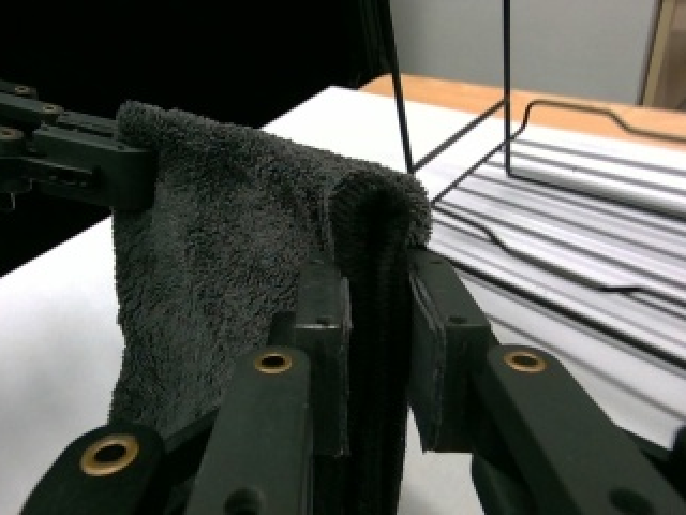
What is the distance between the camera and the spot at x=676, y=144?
The spot at x=676, y=144 sits about 37.2 cm away.
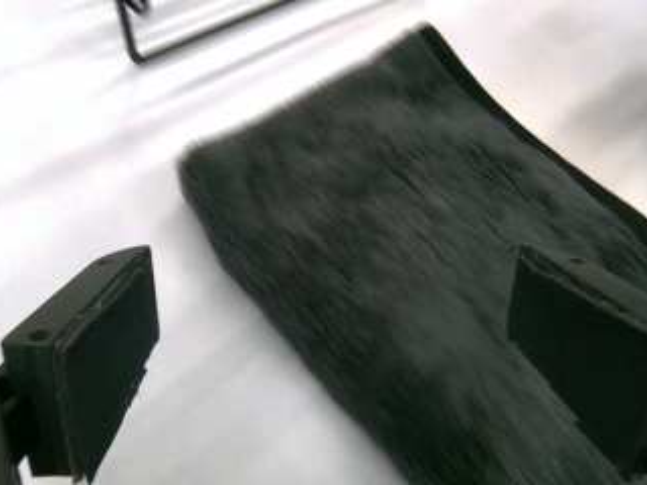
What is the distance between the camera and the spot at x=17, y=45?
The spot at x=17, y=45 sits about 19.1 cm away.
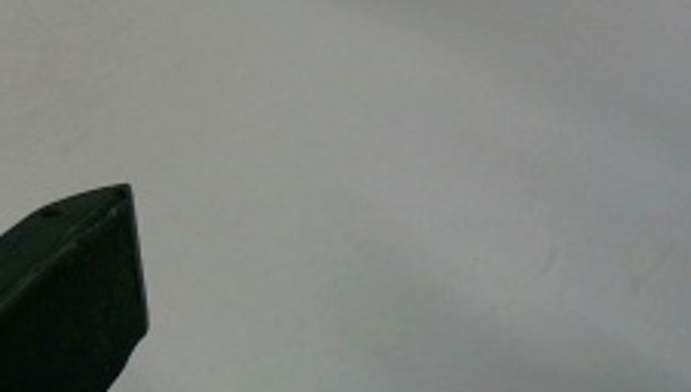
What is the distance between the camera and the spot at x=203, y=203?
The spot at x=203, y=203 sits about 17.7 cm away.
